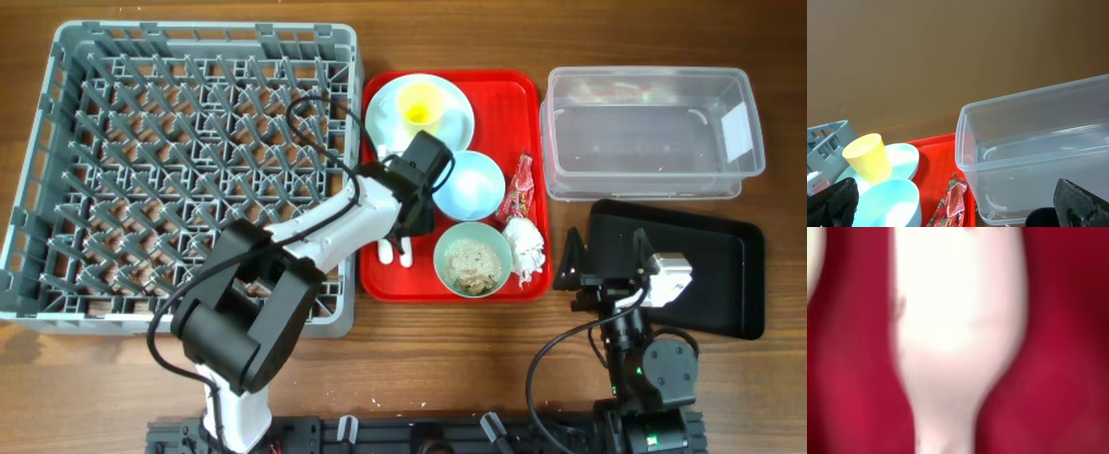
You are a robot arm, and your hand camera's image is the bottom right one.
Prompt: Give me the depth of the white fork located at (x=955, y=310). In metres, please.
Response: 0.087 metres, roughly.

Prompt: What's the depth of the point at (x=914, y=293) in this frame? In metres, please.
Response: The camera is 0.086 metres from the point at (x=914, y=293).

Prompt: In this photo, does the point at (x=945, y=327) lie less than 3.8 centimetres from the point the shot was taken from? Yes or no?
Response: No.

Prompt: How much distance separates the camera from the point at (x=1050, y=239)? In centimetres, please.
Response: 8.8 centimetres from the camera.

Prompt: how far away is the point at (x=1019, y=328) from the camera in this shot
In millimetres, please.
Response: Estimated at 89 millimetres.

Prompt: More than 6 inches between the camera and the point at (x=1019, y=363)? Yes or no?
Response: No.

